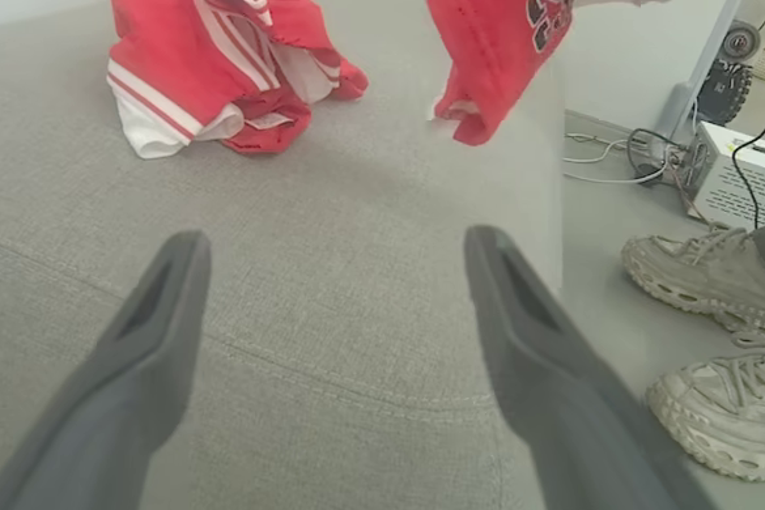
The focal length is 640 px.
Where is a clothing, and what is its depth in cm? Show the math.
Location: (222, 56)
Opposite edges: (110, 55), (331, 45)
Apparent size = √((331 - 110)² + (55 - 45)²) = 221 px
Physical size ≈ 14.1 cm
Depth = focal length · physical size / apparent size = 640 · 14.1 / 221 = 40.8 cm
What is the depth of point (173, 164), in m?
0.384
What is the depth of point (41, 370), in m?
0.317
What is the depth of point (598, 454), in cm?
6.6
